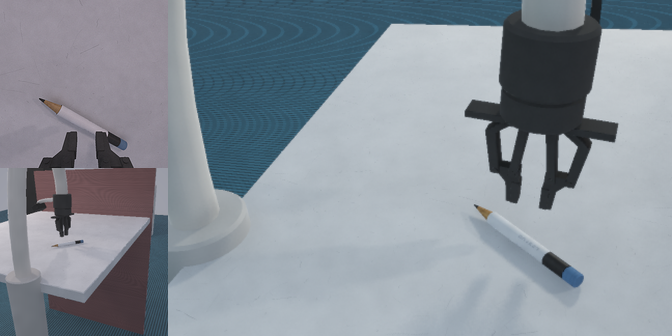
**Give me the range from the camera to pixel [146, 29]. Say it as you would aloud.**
eleven centimetres

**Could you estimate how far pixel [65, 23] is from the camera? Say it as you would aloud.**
eleven centimetres

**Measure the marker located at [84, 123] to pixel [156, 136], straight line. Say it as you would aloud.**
ten centimetres

